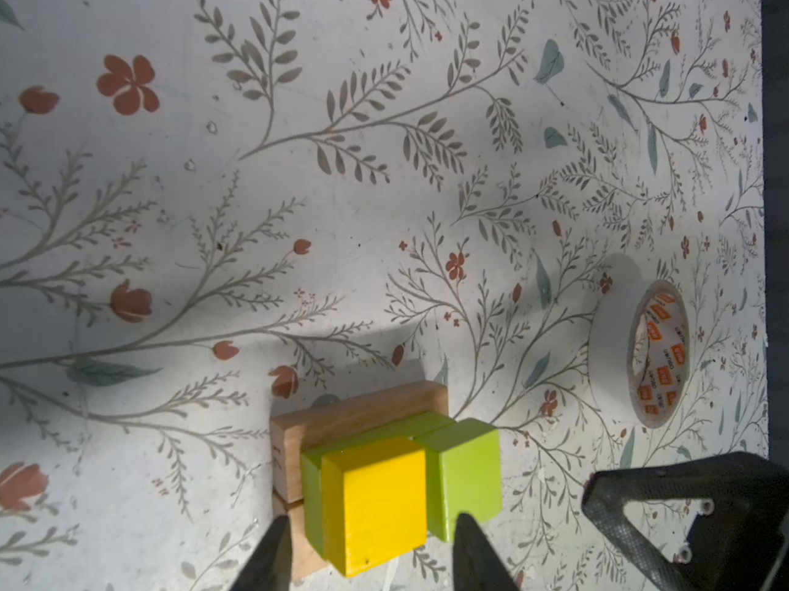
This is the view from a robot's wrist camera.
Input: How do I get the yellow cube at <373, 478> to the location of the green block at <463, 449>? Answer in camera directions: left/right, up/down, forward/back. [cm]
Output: Right: 3.1 centimeters; up: 0.1 centimeters; forward: 1.9 centimeters
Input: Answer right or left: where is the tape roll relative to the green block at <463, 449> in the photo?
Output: Right
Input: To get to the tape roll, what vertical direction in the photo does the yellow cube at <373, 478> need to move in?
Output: Up
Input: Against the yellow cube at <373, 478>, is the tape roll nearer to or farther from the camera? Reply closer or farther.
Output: Farther
